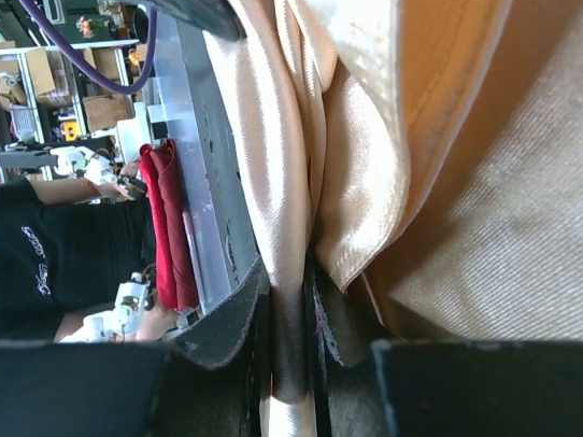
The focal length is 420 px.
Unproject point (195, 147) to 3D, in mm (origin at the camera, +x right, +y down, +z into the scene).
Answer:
(-92, -67, 402)

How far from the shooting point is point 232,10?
0.103 m

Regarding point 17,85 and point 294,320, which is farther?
point 17,85

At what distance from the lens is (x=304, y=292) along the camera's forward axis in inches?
4.67

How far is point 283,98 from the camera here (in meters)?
0.108

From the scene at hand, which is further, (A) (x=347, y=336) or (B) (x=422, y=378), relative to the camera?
(A) (x=347, y=336)

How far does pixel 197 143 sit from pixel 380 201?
319 millimetres

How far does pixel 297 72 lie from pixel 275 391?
8.8 cm

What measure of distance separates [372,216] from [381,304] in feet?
0.100

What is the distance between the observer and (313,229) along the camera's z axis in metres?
0.126

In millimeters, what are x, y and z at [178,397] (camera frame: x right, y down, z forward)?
(-12, 18, 44)

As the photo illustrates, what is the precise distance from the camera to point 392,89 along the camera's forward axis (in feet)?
0.236

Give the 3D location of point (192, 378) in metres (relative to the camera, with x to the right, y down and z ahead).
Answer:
(-0.011, 0.018, 0.047)

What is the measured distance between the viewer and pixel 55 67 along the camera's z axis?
114.02 inches

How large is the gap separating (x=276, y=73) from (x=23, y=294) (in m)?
1.062

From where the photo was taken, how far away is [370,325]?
0.087 meters

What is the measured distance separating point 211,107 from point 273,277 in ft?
0.666

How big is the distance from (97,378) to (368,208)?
73 mm

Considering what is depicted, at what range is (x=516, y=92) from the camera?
0.058 meters

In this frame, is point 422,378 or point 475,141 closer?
point 422,378

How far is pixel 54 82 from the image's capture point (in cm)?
287.9

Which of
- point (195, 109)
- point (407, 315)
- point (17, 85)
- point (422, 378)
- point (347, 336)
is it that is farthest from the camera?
point (17, 85)

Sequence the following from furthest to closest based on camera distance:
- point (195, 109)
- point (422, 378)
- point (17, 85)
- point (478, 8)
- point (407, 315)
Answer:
point (17, 85) → point (195, 109) → point (407, 315) → point (478, 8) → point (422, 378)
